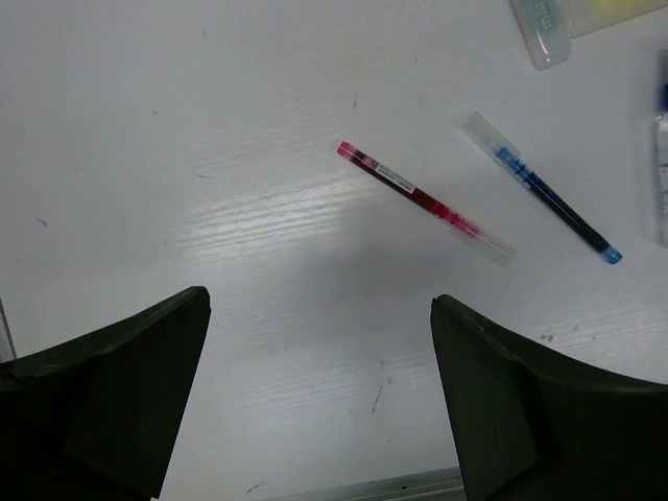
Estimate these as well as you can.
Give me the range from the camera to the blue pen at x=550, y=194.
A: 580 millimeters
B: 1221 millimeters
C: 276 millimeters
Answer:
C
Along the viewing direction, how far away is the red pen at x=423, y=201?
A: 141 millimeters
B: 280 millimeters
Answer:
B
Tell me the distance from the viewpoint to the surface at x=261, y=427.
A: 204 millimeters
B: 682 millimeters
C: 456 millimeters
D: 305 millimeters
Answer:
D
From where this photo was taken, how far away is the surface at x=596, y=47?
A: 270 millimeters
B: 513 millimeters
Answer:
A
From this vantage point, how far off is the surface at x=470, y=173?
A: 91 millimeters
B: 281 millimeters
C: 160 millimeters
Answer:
B
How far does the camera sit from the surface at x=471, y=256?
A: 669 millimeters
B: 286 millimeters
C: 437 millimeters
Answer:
B
